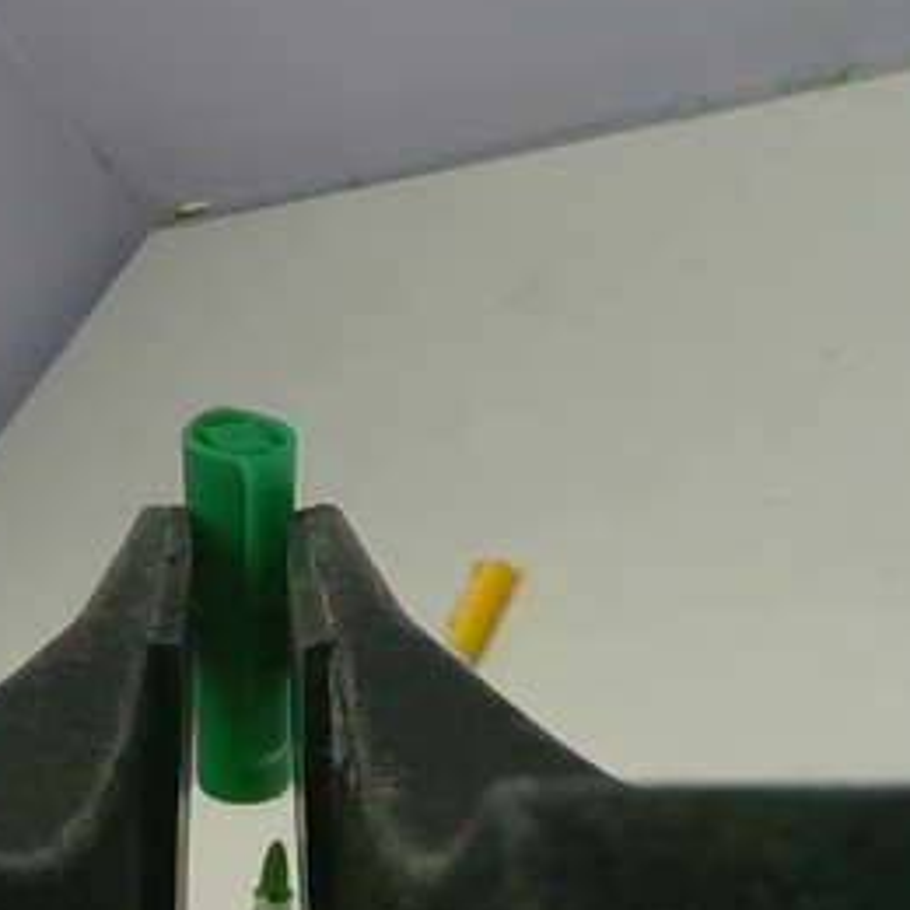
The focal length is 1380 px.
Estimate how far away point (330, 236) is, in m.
0.818
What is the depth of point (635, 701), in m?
0.445
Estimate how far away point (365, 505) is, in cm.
60.8
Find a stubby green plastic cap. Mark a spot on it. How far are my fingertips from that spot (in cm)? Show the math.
Where the fingertips would meet: pixel (244, 535), depth ~ 15.0 cm
Stubby green plastic cap: pixel (236, 449), depth ~ 13.9 cm
Forward = object depth - fingertip depth = 13.9 - 15.0 = -1.1 cm
Right of the fingertips ~ -0.1 cm
Down from the fingertips ~ -1.0 cm
Distance = sqrt(forward**2 + right**2 + down**2) = sqrt((-1.1)**2 + (-0.1)**2 + (-1.0)**2) = 1.5 cm
